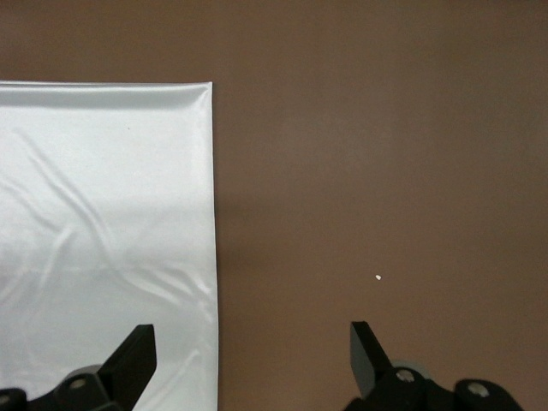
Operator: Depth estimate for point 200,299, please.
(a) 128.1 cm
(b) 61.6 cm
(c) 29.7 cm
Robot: b
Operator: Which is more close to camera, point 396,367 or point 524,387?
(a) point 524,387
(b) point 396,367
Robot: b
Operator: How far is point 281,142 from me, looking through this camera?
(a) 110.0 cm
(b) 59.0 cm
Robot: b
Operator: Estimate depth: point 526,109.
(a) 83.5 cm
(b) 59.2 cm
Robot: b
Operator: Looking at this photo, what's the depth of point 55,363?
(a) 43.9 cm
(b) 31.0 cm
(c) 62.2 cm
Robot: c
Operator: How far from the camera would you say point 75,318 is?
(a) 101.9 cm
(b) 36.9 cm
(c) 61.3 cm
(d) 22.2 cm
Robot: c
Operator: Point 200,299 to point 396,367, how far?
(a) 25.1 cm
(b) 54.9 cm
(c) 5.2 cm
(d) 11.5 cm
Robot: b
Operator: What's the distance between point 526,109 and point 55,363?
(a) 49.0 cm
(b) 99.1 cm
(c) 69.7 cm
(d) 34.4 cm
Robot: b
